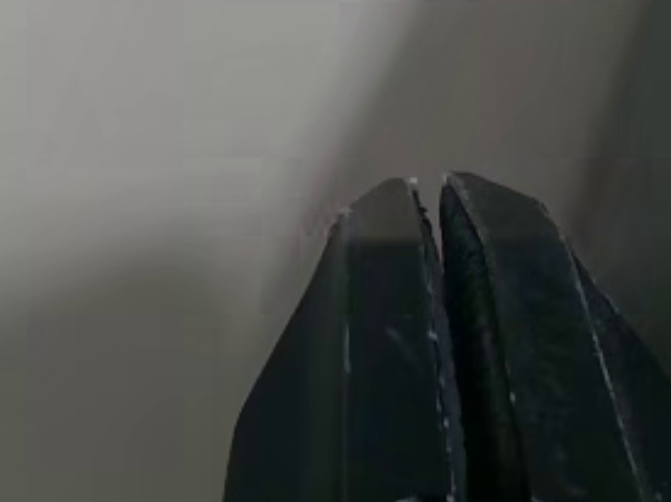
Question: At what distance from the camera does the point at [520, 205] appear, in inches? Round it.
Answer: 3in.

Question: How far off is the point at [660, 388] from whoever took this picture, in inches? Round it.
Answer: 3in.

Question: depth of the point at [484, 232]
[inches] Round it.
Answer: 3in.

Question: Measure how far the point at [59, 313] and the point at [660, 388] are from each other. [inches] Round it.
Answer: 3in.

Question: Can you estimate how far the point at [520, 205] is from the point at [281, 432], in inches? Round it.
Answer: 1in.

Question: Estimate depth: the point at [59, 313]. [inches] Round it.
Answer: 4in.

